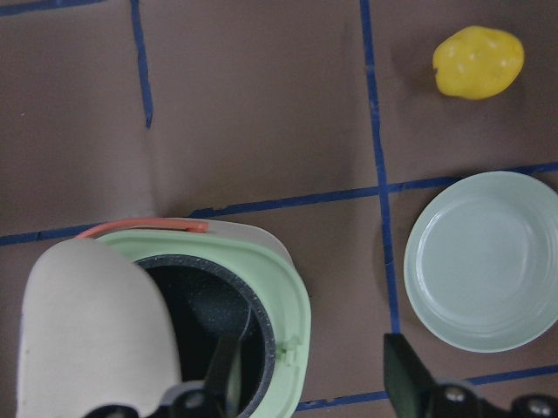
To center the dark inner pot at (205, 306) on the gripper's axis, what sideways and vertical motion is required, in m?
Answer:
left: 0.079 and down: 0.044
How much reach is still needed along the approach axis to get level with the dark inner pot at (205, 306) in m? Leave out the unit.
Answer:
0.188
